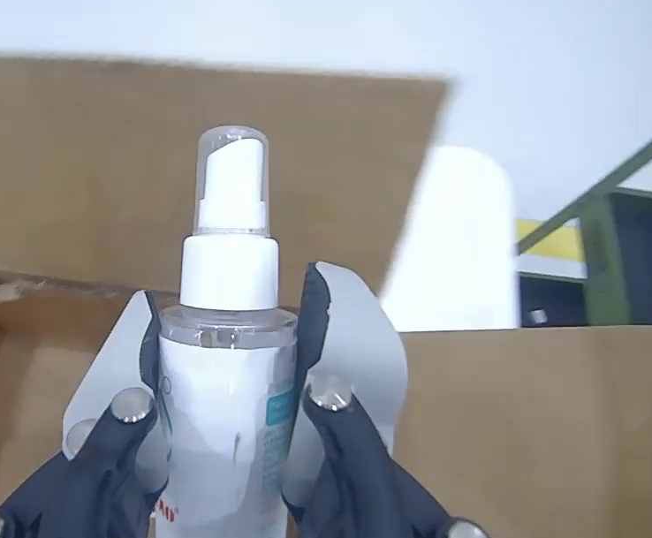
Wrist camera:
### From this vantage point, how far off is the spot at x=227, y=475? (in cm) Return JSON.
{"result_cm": 10.4}

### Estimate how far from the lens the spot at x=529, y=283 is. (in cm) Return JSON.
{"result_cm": 102.1}

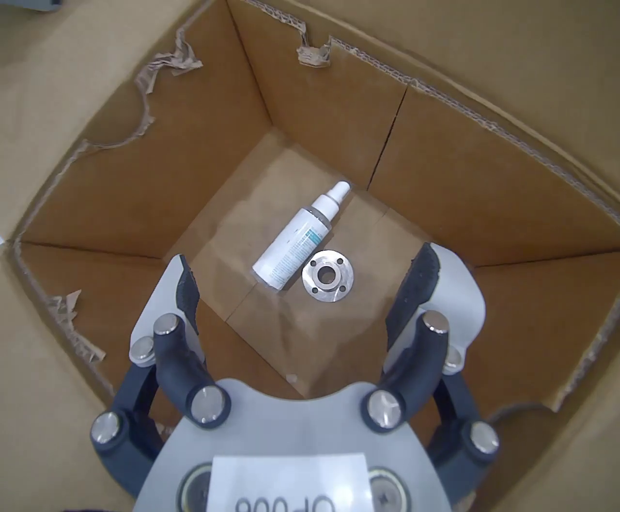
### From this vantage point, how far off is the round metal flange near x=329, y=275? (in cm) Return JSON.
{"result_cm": 26.1}

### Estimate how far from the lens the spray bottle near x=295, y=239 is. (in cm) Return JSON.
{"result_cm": 23.4}

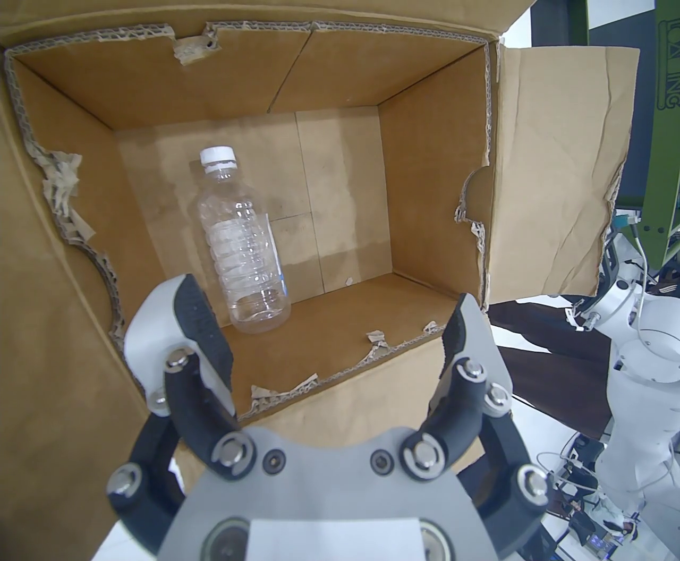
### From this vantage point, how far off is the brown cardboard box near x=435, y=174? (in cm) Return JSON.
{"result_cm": 26.7}

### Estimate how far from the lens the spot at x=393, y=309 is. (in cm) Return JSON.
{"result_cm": 28.4}

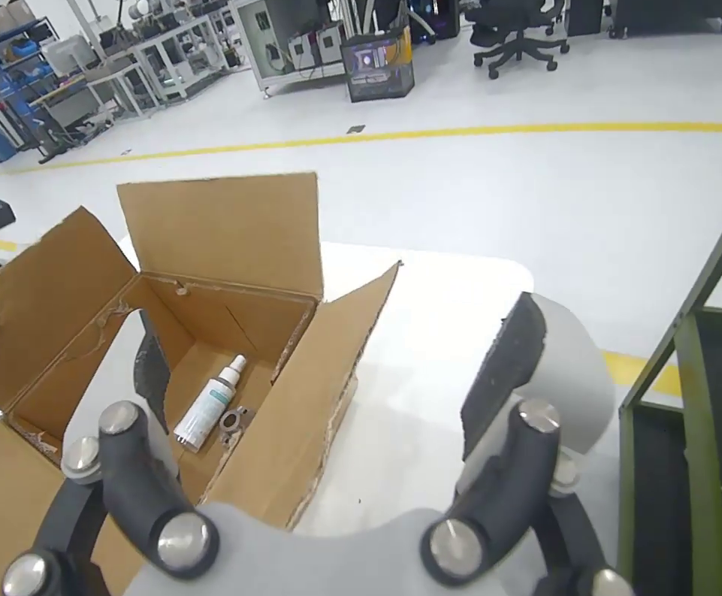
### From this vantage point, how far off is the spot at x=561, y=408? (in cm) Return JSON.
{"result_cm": 8.2}

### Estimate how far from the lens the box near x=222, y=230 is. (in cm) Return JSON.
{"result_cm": 38.4}

